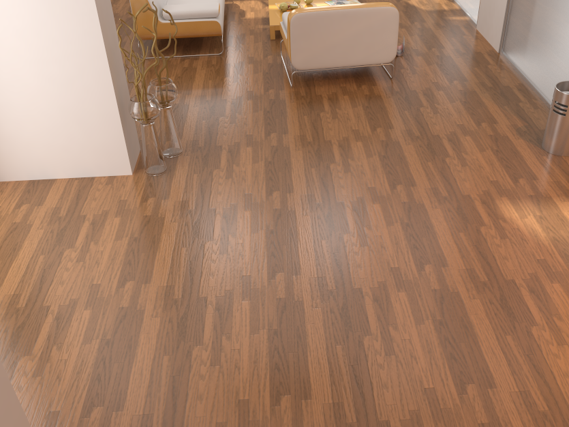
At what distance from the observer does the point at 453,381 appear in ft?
8.62

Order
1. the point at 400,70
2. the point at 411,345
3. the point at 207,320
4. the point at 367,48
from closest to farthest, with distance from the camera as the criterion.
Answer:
the point at 411,345, the point at 207,320, the point at 367,48, the point at 400,70

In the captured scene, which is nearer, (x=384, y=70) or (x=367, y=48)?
(x=367, y=48)

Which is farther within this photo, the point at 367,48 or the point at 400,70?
the point at 400,70

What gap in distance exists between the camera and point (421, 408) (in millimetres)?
2524

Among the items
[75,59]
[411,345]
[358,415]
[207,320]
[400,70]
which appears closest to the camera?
[358,415]

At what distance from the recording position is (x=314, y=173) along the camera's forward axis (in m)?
4.07

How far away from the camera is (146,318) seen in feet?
9.90

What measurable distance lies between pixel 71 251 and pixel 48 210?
0.50m

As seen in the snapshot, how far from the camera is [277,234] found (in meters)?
3.54

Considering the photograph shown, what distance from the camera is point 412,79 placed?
5.28m

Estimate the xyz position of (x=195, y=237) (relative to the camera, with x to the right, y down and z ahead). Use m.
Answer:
(-0.52, 0.14, 3.54)

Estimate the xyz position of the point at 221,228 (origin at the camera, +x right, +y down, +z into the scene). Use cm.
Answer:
(-37, 9, 361)

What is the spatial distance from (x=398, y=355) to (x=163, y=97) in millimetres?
2319

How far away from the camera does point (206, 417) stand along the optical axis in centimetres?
253

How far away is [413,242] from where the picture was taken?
3423 millimetres

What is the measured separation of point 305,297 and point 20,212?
1961mm

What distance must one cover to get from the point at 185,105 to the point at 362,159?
1676 mm

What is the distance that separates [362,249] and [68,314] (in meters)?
1.59

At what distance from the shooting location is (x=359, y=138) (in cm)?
445

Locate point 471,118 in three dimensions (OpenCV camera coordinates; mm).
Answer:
(1444, -735, 4639)

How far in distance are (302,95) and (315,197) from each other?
1.55 meters

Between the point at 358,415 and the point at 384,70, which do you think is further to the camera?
the point at 384,70
